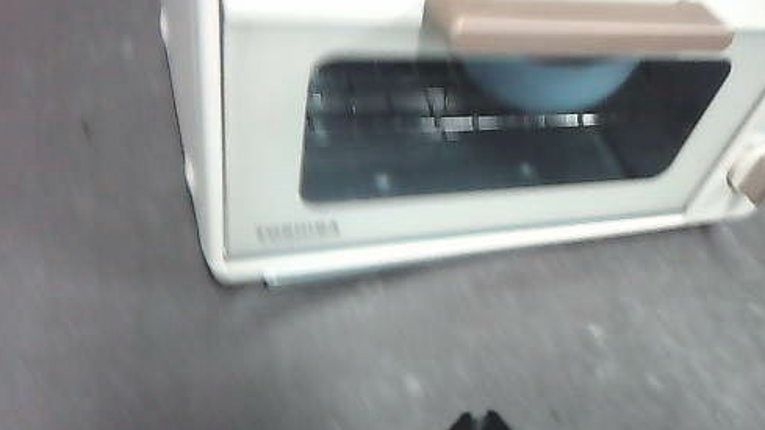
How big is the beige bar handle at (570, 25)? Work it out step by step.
Physical size ~ 13.6 cm
Endpoints: (424, 19), (731, 33)
Size in the image = sqrt((731 - 424)**2 + (33 - 19)**2) = 307 px
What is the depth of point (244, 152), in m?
0.307
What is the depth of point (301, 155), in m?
0.322
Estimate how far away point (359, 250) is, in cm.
39.1
